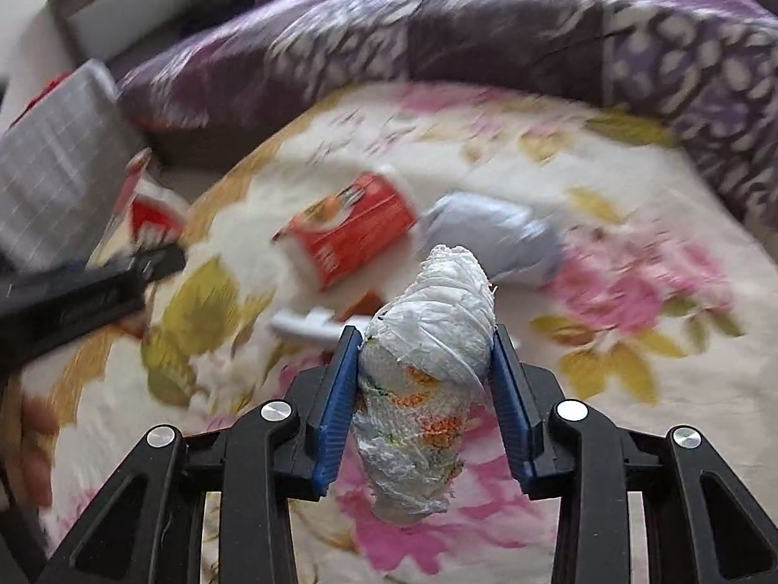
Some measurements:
Suppose someone rolled the grey paper wad directly at the red cup. Would it head toward the right or left of the photo?
(1) right
(2) left
2
After a 180-degree roll of the camera about its lens axis, is the grey paper wad pictured to the right or left of the red cup?
(1) right
(2) left
2
